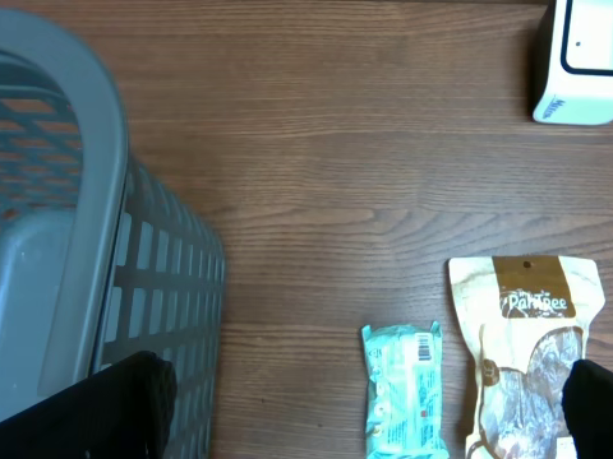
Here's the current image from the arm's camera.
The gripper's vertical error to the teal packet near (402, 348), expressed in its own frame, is 201 millimetres down.
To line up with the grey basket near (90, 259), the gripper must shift left.
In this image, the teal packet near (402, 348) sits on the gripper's right.
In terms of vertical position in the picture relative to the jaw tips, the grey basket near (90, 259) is further up.
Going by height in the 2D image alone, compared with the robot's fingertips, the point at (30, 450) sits lower.
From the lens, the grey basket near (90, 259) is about 152 millimetres away.
